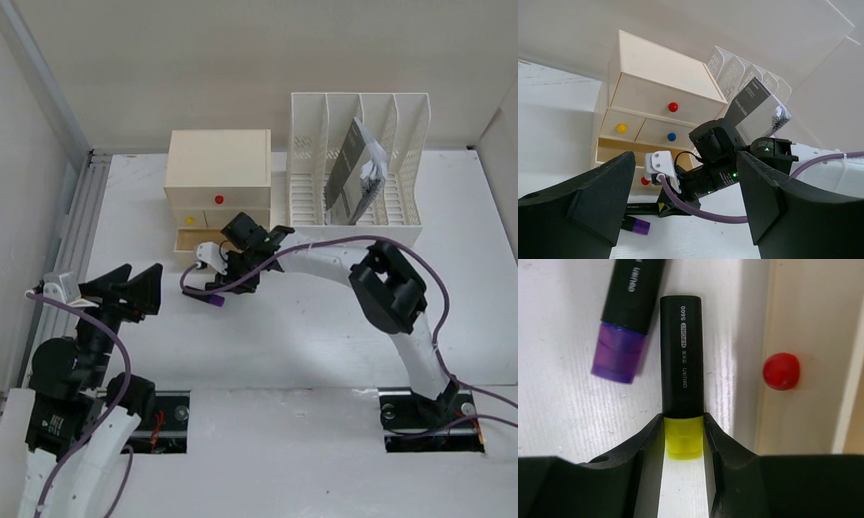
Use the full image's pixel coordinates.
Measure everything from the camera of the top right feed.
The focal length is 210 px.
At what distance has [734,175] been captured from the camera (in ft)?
1.15

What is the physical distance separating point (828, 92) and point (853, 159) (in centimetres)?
70.2

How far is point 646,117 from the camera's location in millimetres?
422

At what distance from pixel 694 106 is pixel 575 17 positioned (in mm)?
428

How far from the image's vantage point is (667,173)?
13.02 inches

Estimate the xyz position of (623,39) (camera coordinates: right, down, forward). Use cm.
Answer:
(-13.8, -18.7, 41.9)

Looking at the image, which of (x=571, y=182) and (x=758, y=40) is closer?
(x=571, y=182)

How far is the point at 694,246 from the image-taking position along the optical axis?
450 millimetres

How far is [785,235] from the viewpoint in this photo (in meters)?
0.07

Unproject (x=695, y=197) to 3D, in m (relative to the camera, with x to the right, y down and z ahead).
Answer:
(0.005, 0.117, 0.378)

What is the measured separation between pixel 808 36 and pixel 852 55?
193 mm

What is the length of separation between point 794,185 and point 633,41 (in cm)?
44.0

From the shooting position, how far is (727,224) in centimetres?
53.6

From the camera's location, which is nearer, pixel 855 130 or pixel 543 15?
pixel 543 15

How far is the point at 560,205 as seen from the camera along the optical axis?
0.07 m

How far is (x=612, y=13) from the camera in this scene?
1.900 ft

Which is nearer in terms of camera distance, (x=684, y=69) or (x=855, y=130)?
(x=684, y=69)
